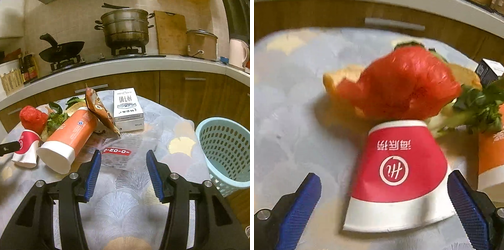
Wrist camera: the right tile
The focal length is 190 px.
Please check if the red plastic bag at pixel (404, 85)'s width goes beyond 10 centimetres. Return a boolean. false
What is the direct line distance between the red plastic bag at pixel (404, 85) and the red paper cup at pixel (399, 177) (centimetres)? I get 6 centimetres.
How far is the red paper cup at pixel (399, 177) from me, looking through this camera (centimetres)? Around 13 centimetres.
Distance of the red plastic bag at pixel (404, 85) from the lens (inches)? It's 5 inches away.
